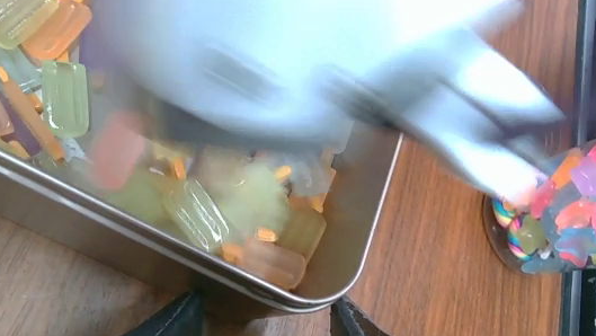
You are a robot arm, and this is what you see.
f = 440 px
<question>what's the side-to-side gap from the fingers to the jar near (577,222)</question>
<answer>15 centimeters to the right</answer>
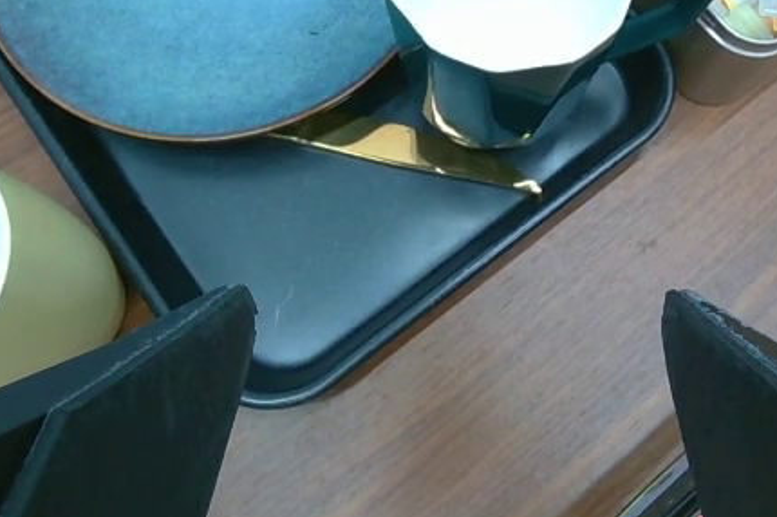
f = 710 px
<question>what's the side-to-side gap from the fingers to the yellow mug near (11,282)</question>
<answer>13 centimeters to the left</answer>
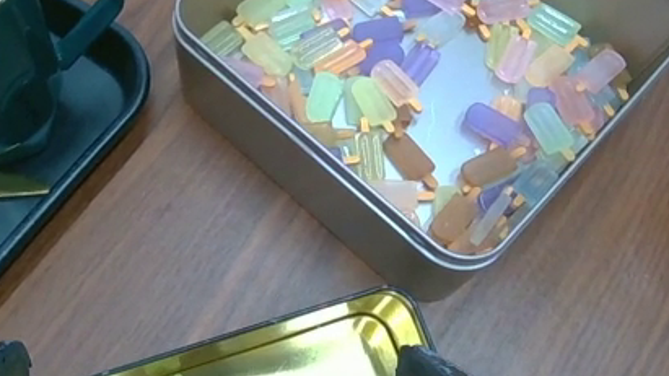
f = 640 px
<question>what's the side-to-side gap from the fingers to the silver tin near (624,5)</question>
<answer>20 centimeters to the right</answer>
